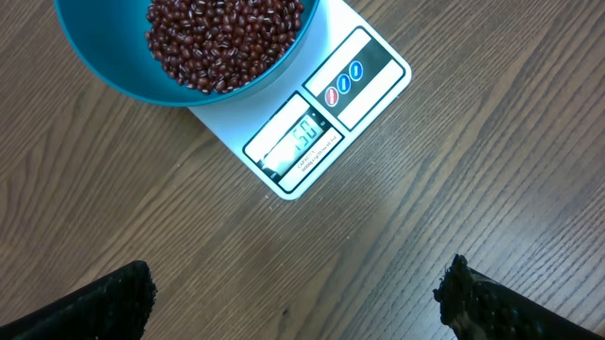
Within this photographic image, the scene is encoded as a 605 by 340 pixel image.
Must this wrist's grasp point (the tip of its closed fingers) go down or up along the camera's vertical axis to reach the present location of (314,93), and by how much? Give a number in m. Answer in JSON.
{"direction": "up", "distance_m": 0.097}

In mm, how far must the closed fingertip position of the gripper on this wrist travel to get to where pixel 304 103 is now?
181

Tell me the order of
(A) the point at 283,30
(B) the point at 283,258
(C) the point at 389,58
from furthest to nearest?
(B) the point at 283,258, (C) the point at 389,58, (A) the point at 283,30

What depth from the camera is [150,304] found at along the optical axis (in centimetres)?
9.6

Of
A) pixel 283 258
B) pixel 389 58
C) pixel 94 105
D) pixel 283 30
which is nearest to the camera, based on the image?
pixel 283 30

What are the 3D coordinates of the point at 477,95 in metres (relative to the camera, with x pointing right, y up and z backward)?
(0.147, 0.064, -0.258)

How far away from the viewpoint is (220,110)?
25.9cm

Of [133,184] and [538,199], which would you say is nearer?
[538,199]

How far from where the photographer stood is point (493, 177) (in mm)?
255

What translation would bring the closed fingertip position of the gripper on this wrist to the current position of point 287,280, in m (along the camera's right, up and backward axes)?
(-0.014, -0.063, -0.176)

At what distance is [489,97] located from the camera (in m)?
0.257

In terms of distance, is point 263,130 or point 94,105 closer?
point 263,130

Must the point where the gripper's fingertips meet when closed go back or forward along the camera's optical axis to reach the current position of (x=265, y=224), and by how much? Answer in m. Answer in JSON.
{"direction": "forward", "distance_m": 0.178}

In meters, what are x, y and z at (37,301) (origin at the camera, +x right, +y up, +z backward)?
(-0.259, -0.127, -0.295)

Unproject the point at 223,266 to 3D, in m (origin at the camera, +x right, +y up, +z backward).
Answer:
(-0.073, -0.087, -0.277)

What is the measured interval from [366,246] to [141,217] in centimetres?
20.8

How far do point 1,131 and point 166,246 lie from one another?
206 mm

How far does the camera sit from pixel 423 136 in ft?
0.858

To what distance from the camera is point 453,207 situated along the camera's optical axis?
0.847ft

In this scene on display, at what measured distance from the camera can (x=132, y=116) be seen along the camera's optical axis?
0.288 metres

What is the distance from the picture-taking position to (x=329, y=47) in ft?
0.819

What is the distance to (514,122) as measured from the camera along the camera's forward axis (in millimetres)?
255

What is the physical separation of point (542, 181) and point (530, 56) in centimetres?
10.5

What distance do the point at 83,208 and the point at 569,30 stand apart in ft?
1.504

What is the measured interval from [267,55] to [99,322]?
0.641 ft

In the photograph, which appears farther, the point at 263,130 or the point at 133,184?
the point at 133,184

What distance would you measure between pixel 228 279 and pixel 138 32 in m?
0.218
